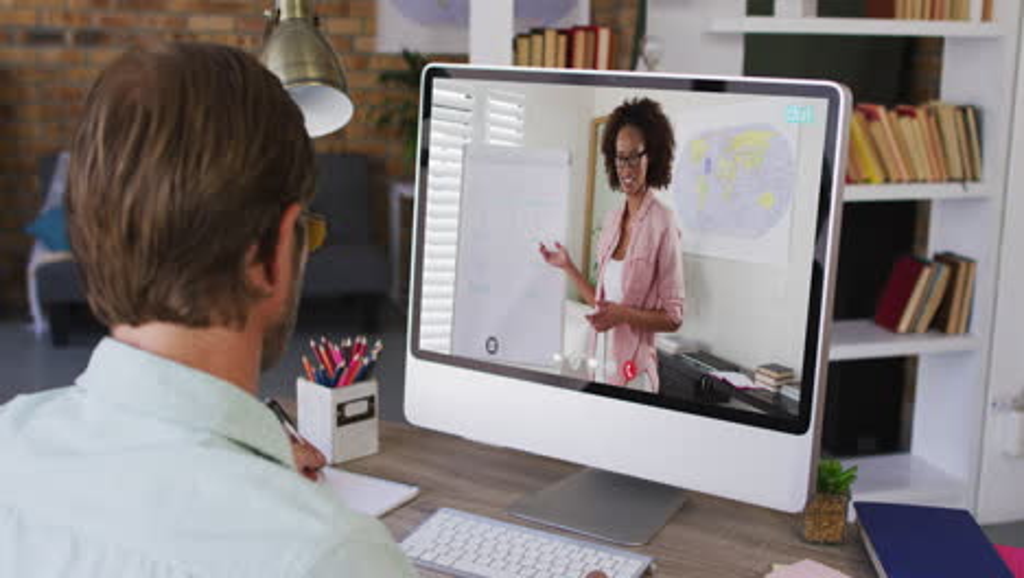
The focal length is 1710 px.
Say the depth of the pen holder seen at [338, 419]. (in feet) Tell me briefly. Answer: I'd estimate 7.2 feet.
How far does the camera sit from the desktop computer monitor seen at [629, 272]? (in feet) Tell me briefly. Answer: Its depth is about 6.6 feet.
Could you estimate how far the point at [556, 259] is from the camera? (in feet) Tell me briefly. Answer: The depth is 6.7 feet.
